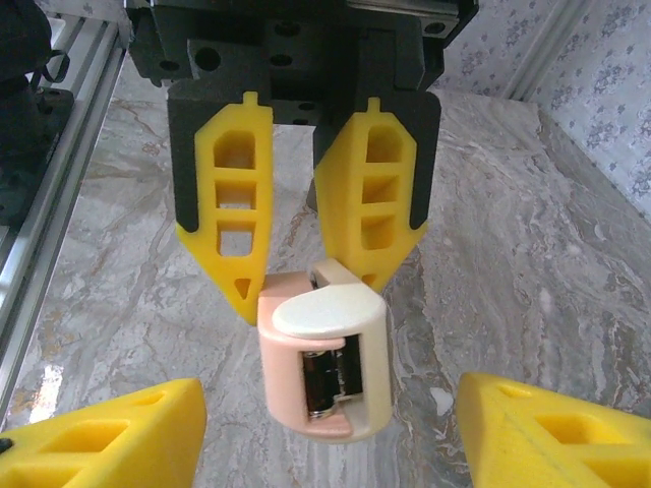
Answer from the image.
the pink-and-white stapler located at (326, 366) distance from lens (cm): 8.2
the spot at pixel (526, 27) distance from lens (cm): 69.9
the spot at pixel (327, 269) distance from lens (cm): 11.8
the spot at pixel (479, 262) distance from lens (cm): 42.0
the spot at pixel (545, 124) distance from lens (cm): 69.8
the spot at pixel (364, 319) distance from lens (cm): 8.1
